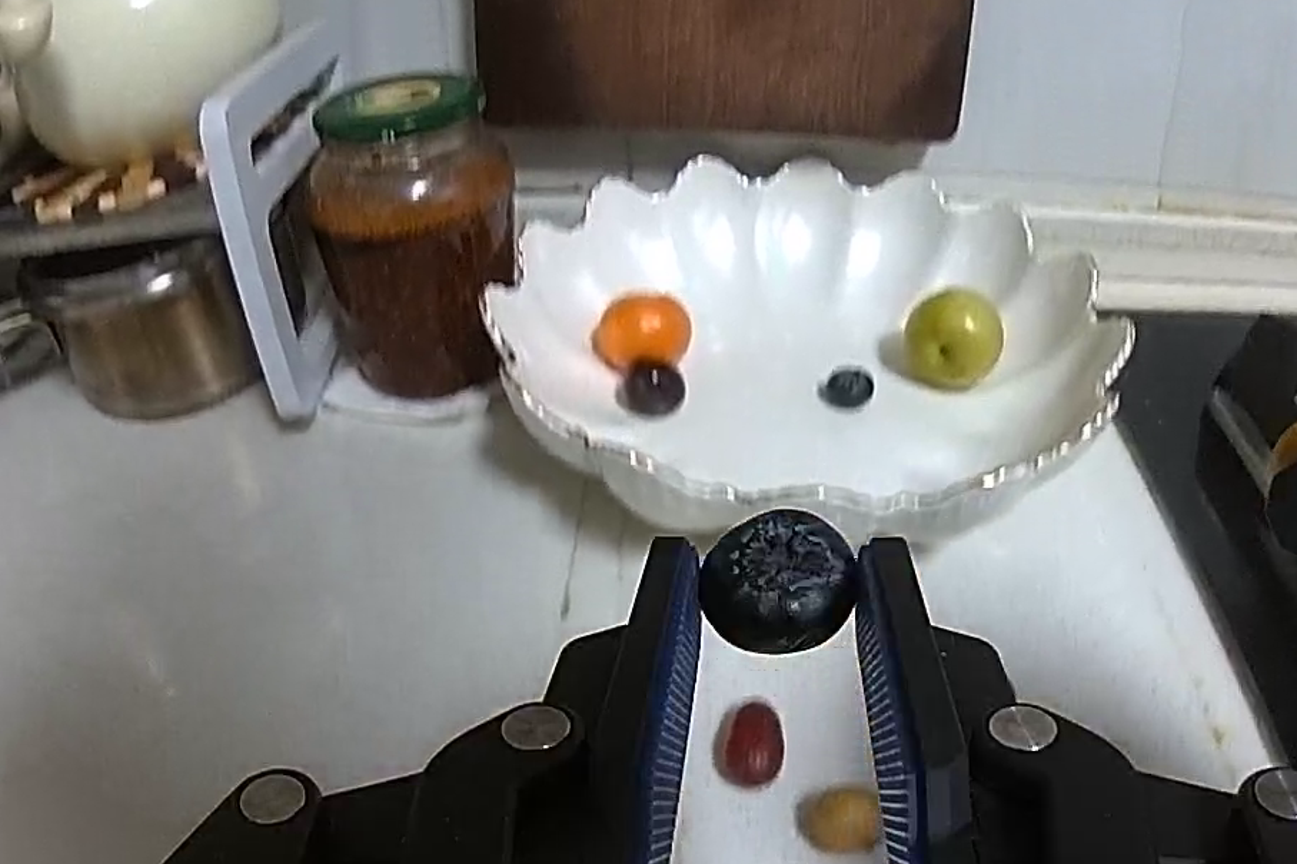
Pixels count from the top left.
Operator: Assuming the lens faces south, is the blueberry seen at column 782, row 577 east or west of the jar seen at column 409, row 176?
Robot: West
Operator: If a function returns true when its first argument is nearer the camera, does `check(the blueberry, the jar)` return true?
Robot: Yes
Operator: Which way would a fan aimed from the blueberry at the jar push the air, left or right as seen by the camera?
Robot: Left
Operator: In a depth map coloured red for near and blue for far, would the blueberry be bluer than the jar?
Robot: No
